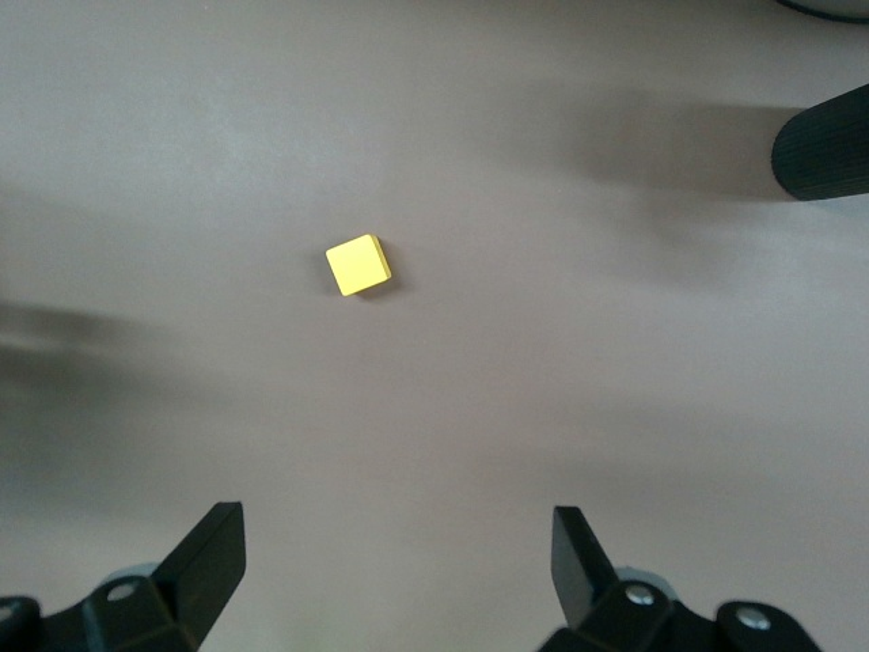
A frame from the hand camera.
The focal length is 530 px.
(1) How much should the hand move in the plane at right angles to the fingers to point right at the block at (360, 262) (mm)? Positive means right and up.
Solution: (-63, +82)
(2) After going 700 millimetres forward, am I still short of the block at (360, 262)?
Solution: nope
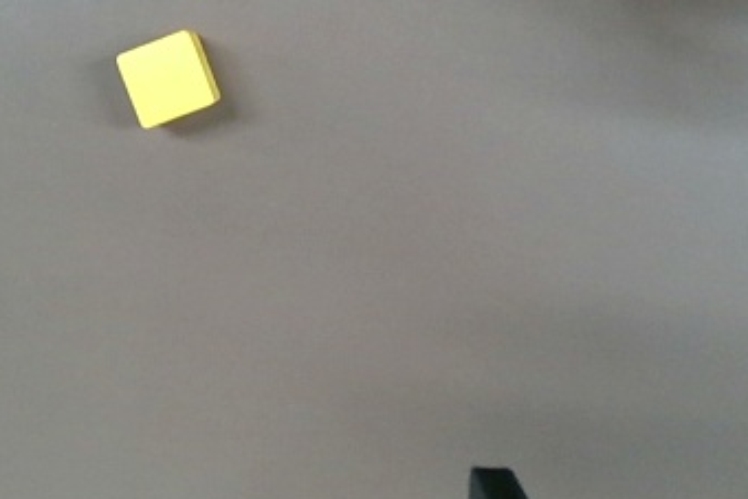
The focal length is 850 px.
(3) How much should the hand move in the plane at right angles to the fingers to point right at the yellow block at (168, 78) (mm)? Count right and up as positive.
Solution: (-57, +80)
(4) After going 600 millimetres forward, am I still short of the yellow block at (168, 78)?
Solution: nope
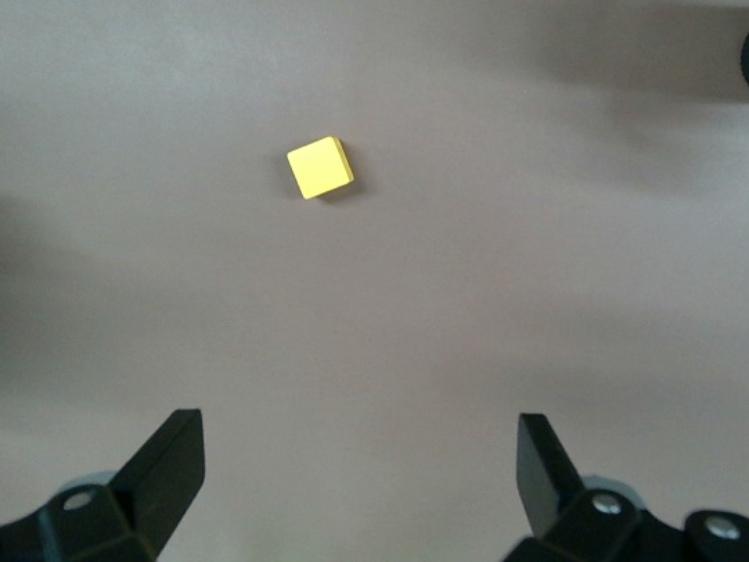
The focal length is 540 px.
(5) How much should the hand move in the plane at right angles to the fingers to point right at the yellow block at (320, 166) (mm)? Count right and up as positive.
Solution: (-65, +81)
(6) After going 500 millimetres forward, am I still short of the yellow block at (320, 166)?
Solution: nope
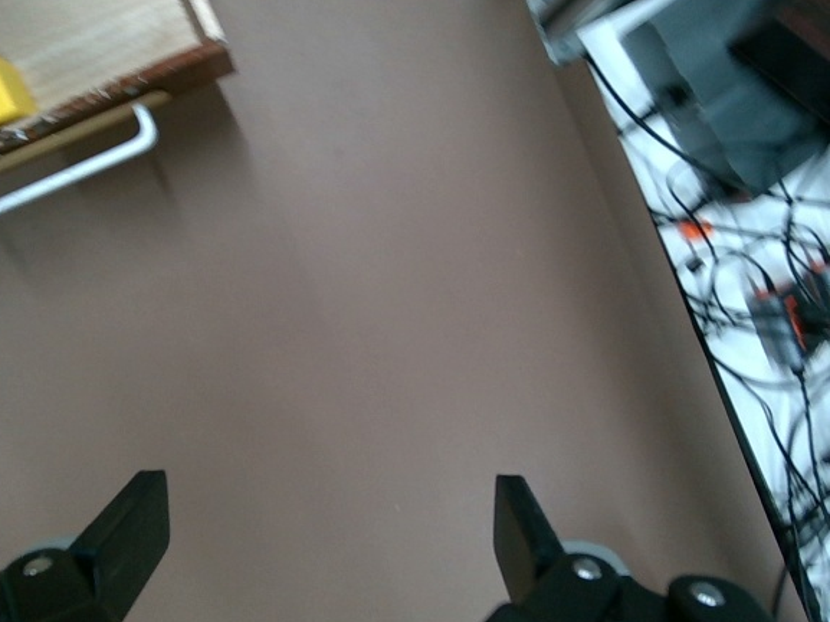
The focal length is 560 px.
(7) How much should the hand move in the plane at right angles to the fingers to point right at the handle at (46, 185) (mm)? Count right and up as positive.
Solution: (-242, +107)
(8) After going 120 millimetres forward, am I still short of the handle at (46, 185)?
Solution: yep
